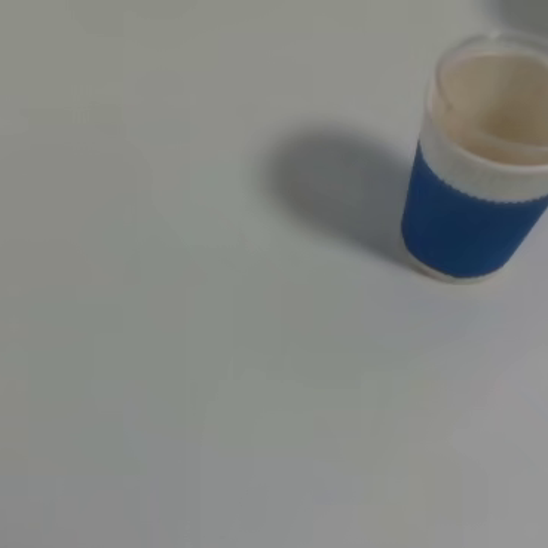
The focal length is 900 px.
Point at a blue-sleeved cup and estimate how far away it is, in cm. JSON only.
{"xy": [517, 112], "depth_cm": 38.1}
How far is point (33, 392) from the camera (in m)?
0.380
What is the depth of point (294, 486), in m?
0.361
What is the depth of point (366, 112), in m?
0.493
